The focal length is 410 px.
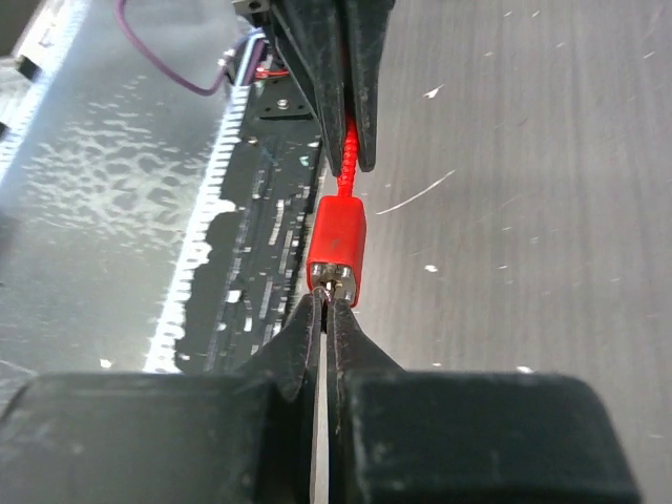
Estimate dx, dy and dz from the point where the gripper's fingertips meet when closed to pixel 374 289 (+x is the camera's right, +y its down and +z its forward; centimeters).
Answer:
(4.0, 1.0, 20.7)

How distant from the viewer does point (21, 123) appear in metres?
0.600

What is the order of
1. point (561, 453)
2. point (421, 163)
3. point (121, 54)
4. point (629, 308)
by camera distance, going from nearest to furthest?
point (561, 453) < point (629, 308) < point (421, 163) < point (121, 54)

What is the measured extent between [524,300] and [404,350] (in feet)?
0.328

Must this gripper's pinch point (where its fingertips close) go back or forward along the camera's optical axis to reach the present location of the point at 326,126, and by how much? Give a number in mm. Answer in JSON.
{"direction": "forward", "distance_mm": 20}

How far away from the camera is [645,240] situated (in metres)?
0.308

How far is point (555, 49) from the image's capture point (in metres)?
0.394

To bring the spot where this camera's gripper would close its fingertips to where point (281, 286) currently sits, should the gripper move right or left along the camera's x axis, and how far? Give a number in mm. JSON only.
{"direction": "left", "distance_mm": 43}

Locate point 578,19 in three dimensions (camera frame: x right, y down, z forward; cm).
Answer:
(24.3, -23.2, 39.9)

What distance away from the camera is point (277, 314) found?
0.373 meters

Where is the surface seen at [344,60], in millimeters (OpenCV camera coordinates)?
(6, -76, 158)

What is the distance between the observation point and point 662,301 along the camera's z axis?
0.953ft

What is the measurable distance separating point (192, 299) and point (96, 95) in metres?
0.376

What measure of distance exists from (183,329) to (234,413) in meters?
0.388

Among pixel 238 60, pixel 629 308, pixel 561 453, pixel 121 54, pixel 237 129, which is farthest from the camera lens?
pixel 121 54

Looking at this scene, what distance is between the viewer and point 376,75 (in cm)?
16.1

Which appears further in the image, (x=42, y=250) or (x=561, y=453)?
(x=42, y=250)

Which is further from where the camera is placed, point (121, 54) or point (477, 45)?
point (121, 54)

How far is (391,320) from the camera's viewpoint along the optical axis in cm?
34.2

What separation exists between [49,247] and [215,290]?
0.244 metres

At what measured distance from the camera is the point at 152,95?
0.540m

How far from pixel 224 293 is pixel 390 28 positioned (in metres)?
0.348

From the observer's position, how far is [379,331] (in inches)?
13.43

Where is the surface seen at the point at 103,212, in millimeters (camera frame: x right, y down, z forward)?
(-268, -52, 483)

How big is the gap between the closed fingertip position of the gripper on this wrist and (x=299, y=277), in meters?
0.234

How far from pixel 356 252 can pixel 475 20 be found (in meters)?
0.412

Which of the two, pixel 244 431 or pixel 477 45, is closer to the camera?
pixel 244 431
